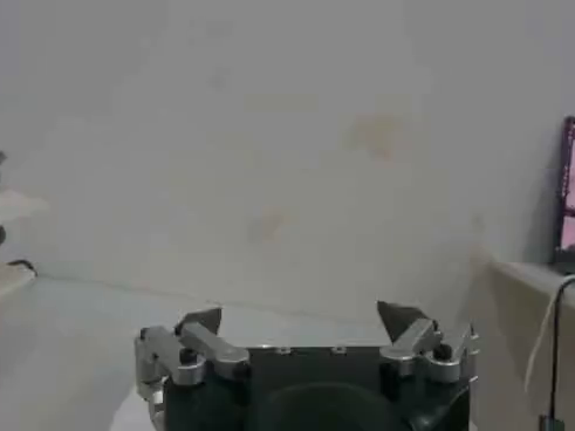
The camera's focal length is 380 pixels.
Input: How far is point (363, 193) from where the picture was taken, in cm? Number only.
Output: 63.2
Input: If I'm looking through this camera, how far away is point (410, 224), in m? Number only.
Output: 0.647
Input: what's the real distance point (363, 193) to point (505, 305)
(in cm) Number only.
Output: 33.3
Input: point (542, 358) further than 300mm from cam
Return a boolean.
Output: True
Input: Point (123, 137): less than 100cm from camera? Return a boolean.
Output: True
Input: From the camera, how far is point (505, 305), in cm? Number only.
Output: 68.1
